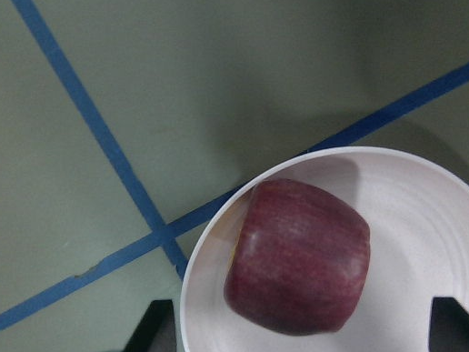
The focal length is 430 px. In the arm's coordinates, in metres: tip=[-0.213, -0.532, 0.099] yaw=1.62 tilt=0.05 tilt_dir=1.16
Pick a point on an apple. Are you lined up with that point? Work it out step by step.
Apple: pixel (297, 258)
Where the gripper would land: (295, 278)
Error right in the image ≈ 0.001 m
Error up in the image ≈ 0.008 m
Image right, in the arm's axes = (cos(yaw), sin(yaw)) = (cos(1.62), sin(1.62)) = (-0.049, 0.999)
Image up, in the arm's axes = (-sin(yaw), cos(yaw)) = (-0.999, -0.049)
Move = error right × image right + error up × image up = 0.001 × (-0.049, 0.999) + 0.008 × (-0.999, -0.049) = (-0.008, 0.001) m
New position = tip + move = (-0.213, -0.532) + (-0.008, 0.001) = (-0.221, -0.531) m
Distance to move = √((-0.008)² + 0.001²) = 0.008 m
Lined up (within 0.02 m)? 0.008 < 0.02, so yes
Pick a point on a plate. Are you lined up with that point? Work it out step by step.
Plate: pixel (426, 262)
Where the gripper would land: (295, 278)
Error right in the image ≈ 0.088 m
Error up in the image ≈ -0.022 m, after correcting for the viewing angle (in raw pixels, the point is above the landing spot)
Image right, in the arm's axes = (cos(yaw), sin(yaw)) = (cos(1.62), sin(1.62)) = (-0.049, 0.999)
Image up, in the arm's axes = (-sin(yaw), cos(yaw)) = (-0.999, -0.049)
Move = error right × image right + error up × image up = 0.088 × (-0.049, 0.999) + (-0.022) × (-0.999, -0.049) = (0.018, 0.089) m
New position = tip + move = (-0.213, -0.532) + (0.018, 0.089) = (-0.195, -0.443) m
Distance to move = √(0.018² + 0.089²) = 0.091 m
Lined up (within 0.02 m)? 0.091 ≥ 0.02, so no
